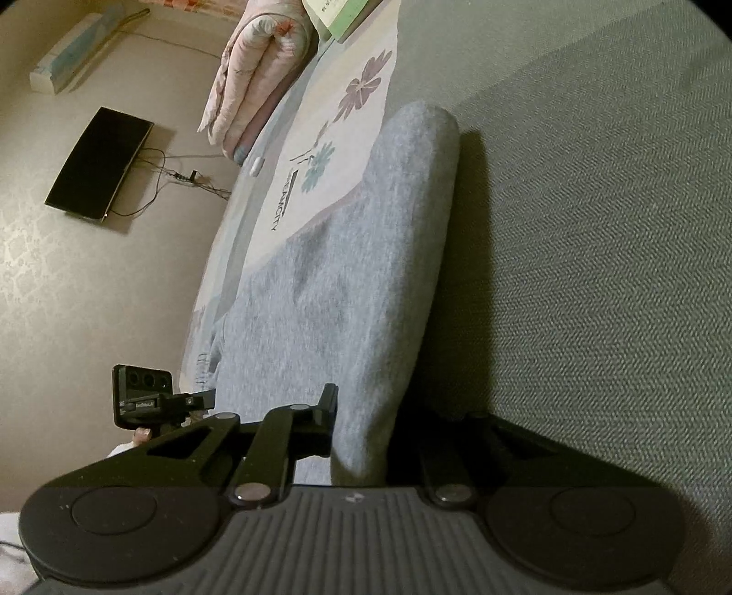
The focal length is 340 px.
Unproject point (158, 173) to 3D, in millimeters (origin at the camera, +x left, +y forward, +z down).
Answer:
(1219, 1724, -876)

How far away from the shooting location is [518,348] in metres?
0.10

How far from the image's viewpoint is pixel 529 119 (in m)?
0.11

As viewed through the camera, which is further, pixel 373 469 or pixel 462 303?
pixel 462 303

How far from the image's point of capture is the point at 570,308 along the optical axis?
8.7 centimetres

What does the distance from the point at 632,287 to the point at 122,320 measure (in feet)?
6.59

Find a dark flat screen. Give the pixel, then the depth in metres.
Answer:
(98, 165), 1.440 metres

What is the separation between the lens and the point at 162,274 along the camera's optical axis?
170.7 centimetres

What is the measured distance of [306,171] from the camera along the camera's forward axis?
1.291 feet

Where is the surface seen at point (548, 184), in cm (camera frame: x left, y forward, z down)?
(-6.8, 10.2, -4.7)

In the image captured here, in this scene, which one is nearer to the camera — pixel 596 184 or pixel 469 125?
pixel 596 184

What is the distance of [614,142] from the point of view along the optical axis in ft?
0.26

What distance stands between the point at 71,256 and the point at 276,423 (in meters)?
2.09

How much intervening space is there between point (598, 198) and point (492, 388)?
0.236 ft

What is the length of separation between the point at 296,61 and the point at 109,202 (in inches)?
55.49

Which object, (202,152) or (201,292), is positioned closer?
(201,292)

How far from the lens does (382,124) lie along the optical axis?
0.778 feet

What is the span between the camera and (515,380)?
0.322ft

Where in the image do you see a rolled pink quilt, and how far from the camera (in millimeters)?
(260, 68), 854 millimeters
